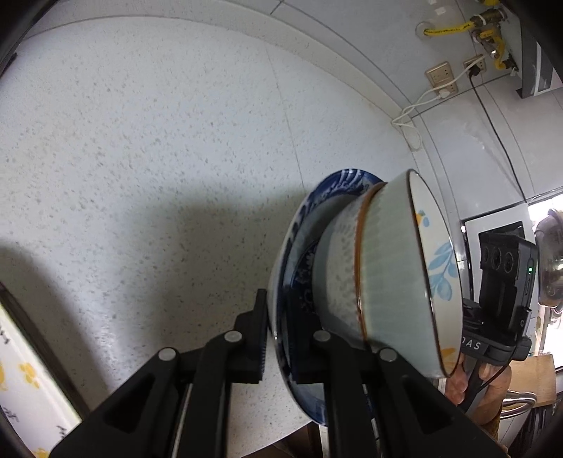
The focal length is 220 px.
Out of the spot at pixel (x=442, y=127) and the spot at pixel (x=190, y=337), the one further from the camera is the spot at pixel (x=442, y=127).
Of the spot at pixel (x=152, y=291) and the spot at pixel (x=397, y=100), the one sitting further away is the spot at pixel (x=397, y=100).
From the lens, the spot at pixel (x=104, y=321) is about 0.099 m away.
In camera coordinates, the spot at pixel (x=99, y=158) has a depth of 0.114 m.
The depth of the spot at pixel (x=212, y=174) is 0.168 m.
The actual distance between the spot at pixel (x=104, y=321) and the spot at pixel (x=99, y=158) is close to 0.117 m.
